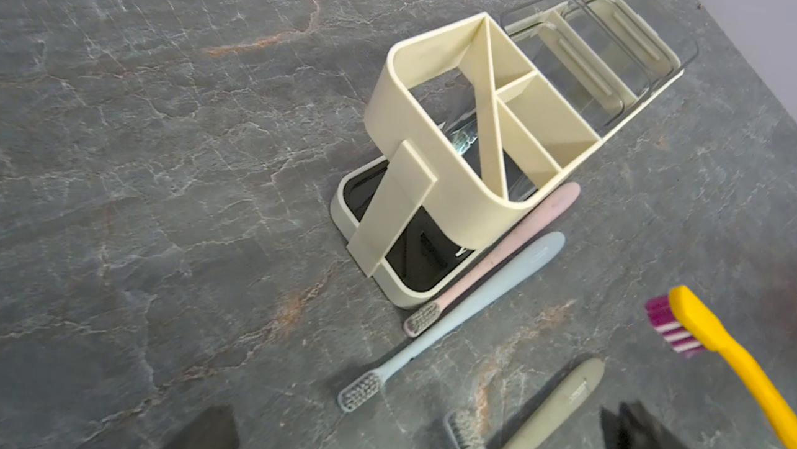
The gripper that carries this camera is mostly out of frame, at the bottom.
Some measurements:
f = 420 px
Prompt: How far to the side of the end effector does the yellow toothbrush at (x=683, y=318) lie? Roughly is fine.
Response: 9 centimeters to the right

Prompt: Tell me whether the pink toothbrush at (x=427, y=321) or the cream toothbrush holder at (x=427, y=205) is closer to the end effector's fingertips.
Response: the cream toothbrush holder

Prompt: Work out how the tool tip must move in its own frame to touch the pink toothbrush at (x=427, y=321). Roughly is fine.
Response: 1 centimeter to the right / 7 centimeters down / 11 centimeters forward

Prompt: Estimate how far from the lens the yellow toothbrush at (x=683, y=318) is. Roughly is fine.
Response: 14 centimeters

